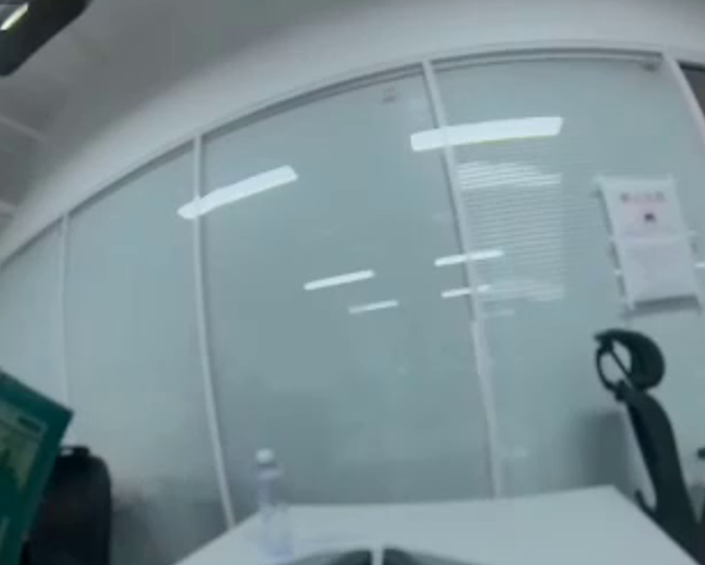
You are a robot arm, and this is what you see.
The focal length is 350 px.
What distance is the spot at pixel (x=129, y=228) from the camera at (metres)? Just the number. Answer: 1.73
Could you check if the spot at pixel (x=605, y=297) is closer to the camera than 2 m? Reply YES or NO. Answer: YES
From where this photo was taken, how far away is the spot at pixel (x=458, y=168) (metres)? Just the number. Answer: 1.28
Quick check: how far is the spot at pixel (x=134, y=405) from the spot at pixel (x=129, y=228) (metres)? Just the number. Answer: 0.91
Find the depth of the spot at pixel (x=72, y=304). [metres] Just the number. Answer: 1.77
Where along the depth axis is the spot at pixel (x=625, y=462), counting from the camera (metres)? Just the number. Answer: 0.84
